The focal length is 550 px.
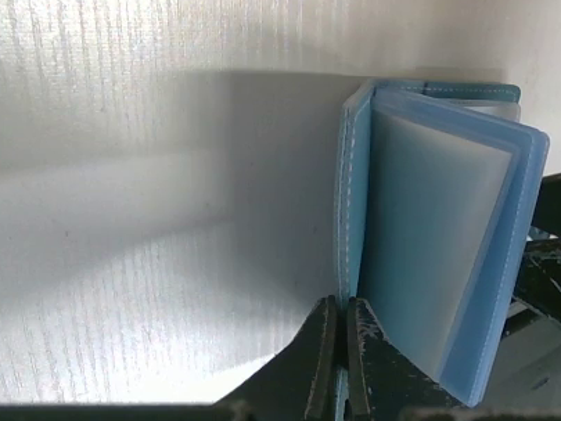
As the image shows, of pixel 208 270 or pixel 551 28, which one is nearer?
pixel 208 270

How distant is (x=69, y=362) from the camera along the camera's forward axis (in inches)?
6.42

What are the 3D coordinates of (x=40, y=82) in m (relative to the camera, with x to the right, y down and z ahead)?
(-0.055, -0.030, 0.136)

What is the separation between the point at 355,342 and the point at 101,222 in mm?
83

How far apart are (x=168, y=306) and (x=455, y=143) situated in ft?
0.33

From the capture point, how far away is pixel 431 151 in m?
0.13

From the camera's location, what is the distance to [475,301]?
149 mm

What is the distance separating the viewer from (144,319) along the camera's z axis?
0.17m

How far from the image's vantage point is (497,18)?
0.21 meters

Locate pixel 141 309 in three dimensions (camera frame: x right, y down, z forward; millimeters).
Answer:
(-42, 30, 170)

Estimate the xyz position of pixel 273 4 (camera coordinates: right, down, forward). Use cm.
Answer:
(-0.2, -5.9, 16.0)

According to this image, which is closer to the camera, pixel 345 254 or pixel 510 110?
pixel 345 254

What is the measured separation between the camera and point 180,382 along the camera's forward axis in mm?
188

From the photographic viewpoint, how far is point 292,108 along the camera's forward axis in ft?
0.58

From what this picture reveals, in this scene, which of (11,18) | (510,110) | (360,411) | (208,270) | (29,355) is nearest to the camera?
(360,411)

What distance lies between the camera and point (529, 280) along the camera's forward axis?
162 mm

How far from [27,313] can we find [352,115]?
0.331 feet

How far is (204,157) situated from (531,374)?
287mm

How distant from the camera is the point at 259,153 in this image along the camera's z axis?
17.4 centimetres

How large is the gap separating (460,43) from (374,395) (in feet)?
0.55

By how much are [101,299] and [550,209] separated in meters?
0.15

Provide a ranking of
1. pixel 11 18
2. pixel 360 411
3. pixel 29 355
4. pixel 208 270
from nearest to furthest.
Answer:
pixel 360 411, pixel 11 18, pixel 29 355, pixel 208 270

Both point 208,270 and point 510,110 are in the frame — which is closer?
point 208,270
